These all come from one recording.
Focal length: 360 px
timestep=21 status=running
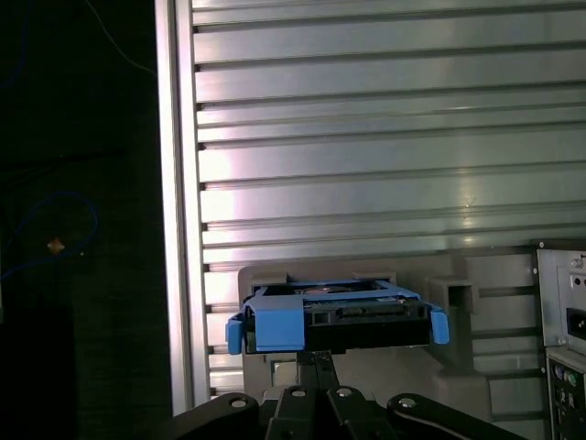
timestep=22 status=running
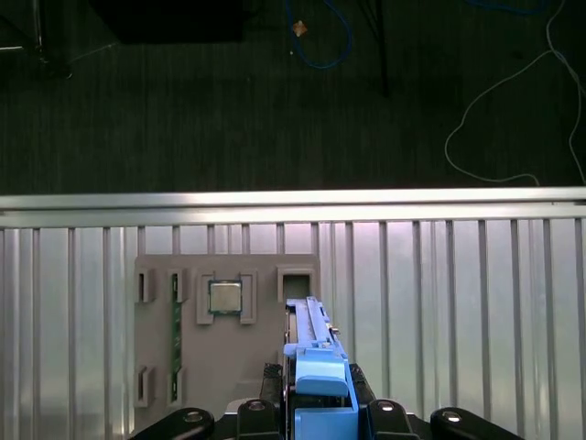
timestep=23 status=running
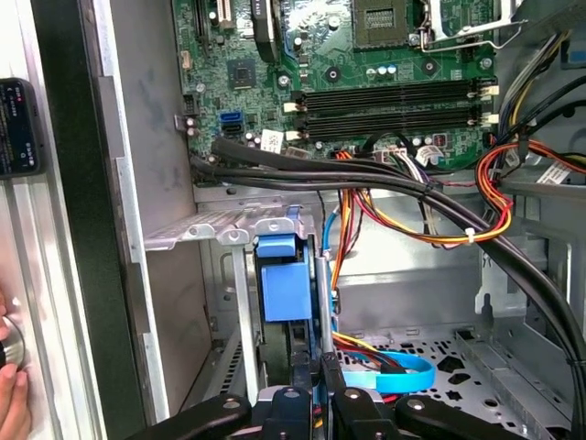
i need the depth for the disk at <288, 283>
163 millimetres.

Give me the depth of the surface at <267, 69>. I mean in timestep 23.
Depth: 284 millimetres.

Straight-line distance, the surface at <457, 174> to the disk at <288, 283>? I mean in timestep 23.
Around 199 millimetres, point to point.

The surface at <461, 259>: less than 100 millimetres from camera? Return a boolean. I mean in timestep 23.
false

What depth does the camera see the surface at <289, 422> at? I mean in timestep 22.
The camera is 121 millimetres from the surface at <289, 422>.

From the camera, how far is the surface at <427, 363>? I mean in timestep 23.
197 millimetres.

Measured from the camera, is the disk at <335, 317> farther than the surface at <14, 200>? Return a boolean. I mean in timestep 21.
false

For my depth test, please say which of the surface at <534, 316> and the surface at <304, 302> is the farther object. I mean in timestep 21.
The surface at <534, 316>, it's more distant.

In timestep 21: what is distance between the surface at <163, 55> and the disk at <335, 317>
Best guess: 311 millimetres.

